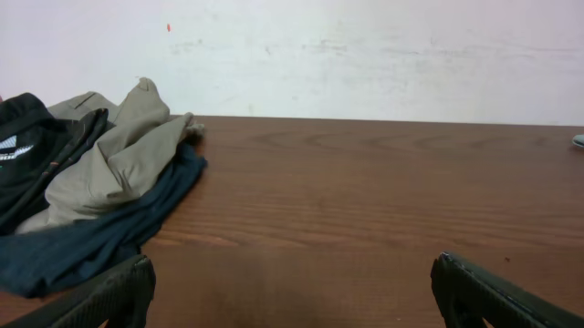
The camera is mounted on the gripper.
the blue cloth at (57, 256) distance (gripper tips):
25.1 centimetres
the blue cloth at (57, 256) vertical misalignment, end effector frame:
10.5 centimetres down
